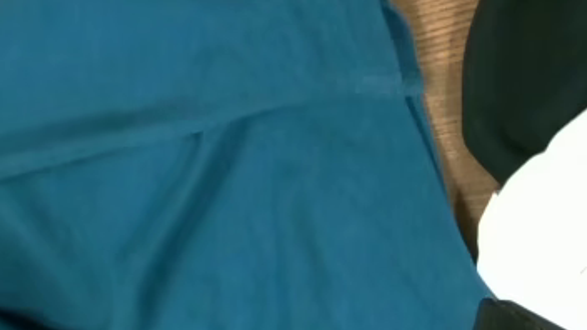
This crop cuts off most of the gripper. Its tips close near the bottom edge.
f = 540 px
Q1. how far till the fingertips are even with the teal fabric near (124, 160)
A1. 9.6 inches

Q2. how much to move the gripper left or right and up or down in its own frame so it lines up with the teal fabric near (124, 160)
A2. left by 2.7 inches and down by 3.9 inches

